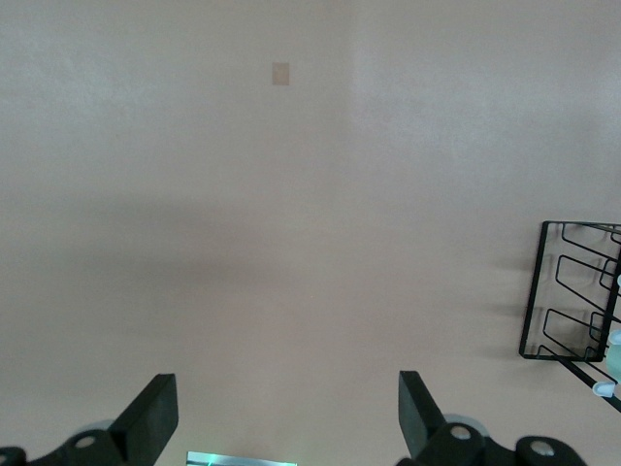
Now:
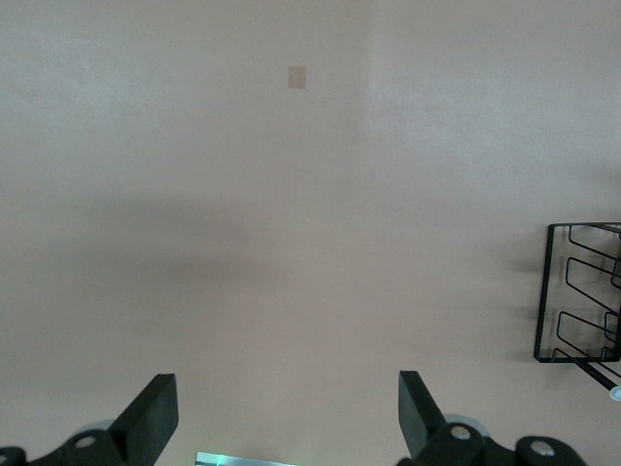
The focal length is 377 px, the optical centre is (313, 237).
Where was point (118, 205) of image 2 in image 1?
[103, 204]
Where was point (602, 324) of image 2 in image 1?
[588, 322]
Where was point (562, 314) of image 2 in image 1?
[550, 311]
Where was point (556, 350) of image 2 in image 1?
[541, 348]
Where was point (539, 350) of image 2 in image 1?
[524, 347]
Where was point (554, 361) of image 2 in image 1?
[539, 358]
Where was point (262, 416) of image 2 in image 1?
[251, 416]
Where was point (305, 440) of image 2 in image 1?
[294, 439]
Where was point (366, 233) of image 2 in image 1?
[352, 230]
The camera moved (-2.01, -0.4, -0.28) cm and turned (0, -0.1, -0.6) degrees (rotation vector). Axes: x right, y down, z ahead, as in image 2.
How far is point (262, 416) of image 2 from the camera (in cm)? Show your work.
Match in image 1: (251, 416)
Lens distortion: small
Without the rotation = (251, 416) rotated by (0, 0.1, 0.6) degrees = (250, 415)
Shift in x = 250 - 262 = -12 px
Pixels from centre = 250 - 313 = -63 px
Depth = (focal length * move right - pixels from centre * move ahead) / shift = (377 * (-2.01) - (-63) * (-0.28)) / (-12) = (-757.77 - 17.64) / (-12) = -775.41 / (-12) = 64.6 cm
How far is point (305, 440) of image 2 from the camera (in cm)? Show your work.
Match in image 1: (294, 439)
Lens distortion: small
Without the rotation = (294, 439) rotated by (0, 0.1, 0.6) degrees = (293, 439)
Shift in x = 293 - 305 = -12 px
Pixels from centre = 293 - 313 = -20 px
Depth = (focal length * move right - pixels from centre * move ahead) / shift = (377 * (-2.01) - (-20) * (-0.28)) / (-12) = (-757.77 - 5.6) / (-12) = -763.37 / (-12) = 63.6 cm
